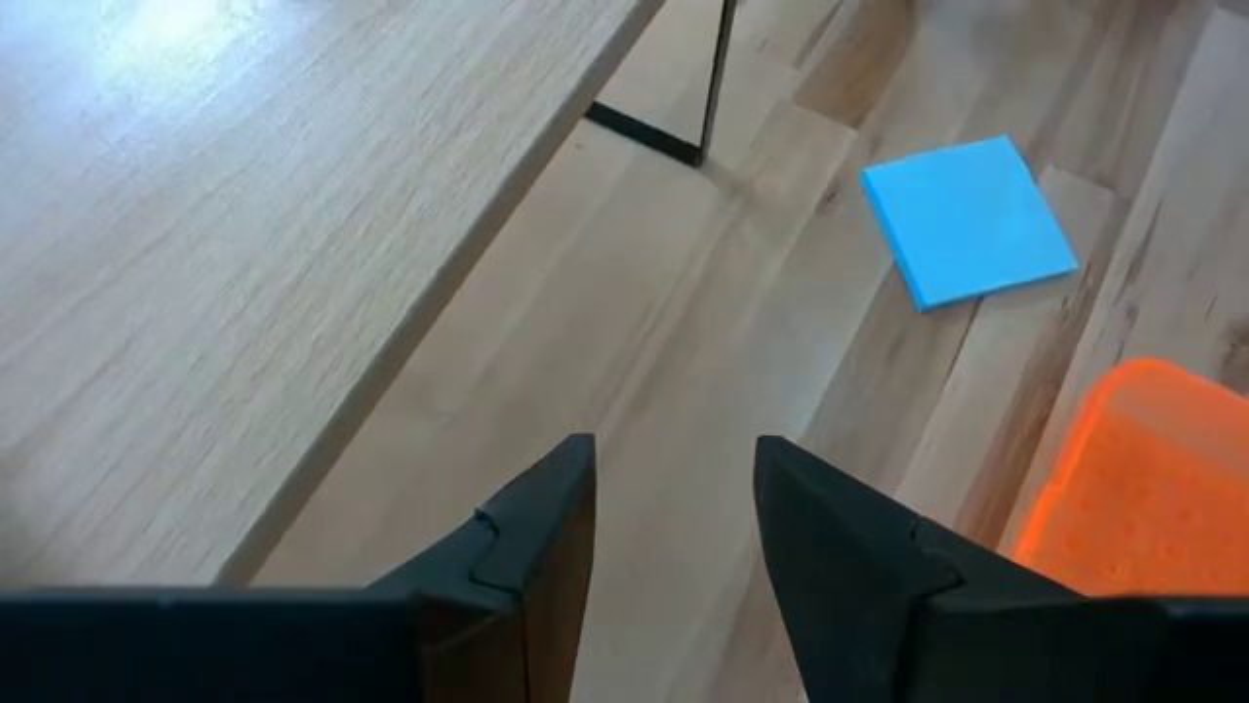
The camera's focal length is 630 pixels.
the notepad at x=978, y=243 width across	7.8 cm
